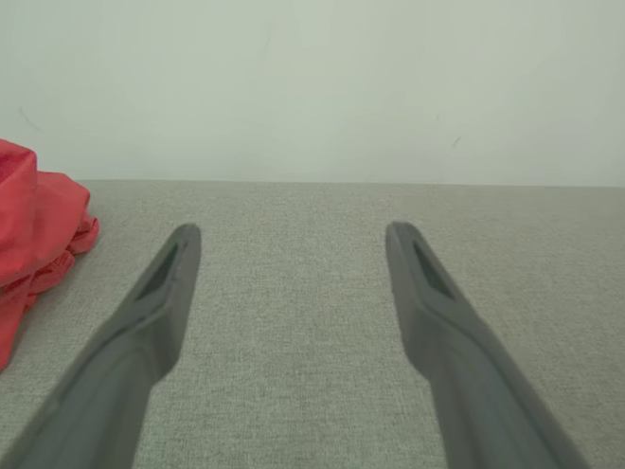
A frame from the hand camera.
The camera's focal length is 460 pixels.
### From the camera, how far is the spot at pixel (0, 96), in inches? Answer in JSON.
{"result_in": 22.5}

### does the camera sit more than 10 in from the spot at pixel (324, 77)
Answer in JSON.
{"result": true}

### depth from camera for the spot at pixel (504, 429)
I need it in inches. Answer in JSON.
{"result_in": 2.5}

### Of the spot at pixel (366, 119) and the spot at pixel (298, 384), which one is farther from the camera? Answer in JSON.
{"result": "spot at pixel (366, 119)"}

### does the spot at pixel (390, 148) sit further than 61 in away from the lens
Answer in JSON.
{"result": false}

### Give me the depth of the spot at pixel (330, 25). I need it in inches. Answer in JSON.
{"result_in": 22.6}

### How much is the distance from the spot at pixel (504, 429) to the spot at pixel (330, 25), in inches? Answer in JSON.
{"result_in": 23.2}

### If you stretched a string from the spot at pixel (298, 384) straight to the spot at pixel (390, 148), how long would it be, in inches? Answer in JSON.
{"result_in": 18.7}

